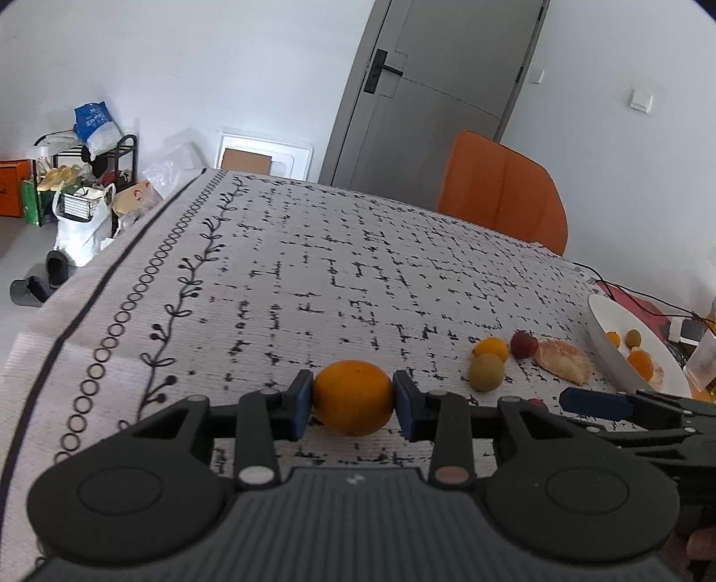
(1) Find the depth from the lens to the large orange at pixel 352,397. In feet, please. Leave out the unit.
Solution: 0.4
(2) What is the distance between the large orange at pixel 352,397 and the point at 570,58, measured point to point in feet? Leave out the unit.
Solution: 6.0
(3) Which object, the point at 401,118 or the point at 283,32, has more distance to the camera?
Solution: point at 401,118
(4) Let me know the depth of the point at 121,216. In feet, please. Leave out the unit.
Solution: 4.1
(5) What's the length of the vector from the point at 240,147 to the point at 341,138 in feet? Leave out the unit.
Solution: 1.7
